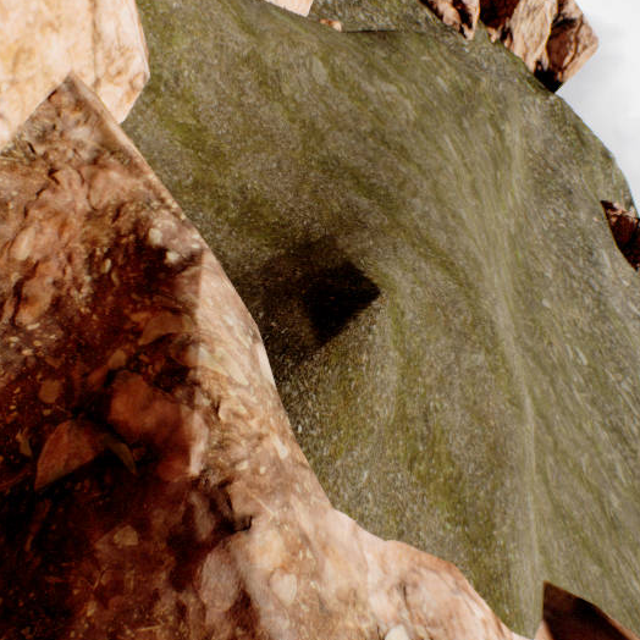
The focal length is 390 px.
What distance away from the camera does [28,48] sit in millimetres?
4525

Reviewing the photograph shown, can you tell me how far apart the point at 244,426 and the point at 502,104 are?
102ft

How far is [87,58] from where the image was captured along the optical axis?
18.5 feet

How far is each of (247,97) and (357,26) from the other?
31.3 metres

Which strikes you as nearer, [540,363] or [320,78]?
[320,78]

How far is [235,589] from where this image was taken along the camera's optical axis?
354 centimetres

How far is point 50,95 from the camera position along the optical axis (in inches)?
207

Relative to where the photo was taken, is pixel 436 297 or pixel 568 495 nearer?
pixel 436 297

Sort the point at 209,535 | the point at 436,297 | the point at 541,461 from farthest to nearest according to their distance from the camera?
the point at 541,461
the point at 436,297
the point at 209,535

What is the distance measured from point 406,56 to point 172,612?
2318cm

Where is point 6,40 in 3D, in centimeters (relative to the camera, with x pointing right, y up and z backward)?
(-365, 325, -416)

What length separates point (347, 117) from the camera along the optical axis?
474 inches

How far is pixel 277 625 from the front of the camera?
3.70 metres

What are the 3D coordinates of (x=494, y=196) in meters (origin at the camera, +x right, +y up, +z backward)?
(9.46, 6.84, -21.53)

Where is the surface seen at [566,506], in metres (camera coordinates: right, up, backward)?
(7.74, -5.84, -13.21)

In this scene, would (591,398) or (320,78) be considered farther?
(591,398)

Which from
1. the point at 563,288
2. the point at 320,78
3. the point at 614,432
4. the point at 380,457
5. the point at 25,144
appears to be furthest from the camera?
the point at 563,288

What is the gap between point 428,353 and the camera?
27.0ft

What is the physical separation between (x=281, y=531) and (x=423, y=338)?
5083mm

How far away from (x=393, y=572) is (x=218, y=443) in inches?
144

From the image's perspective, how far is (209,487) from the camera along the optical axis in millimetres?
3597

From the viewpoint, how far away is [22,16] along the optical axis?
4239 mm

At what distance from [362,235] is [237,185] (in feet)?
9.81
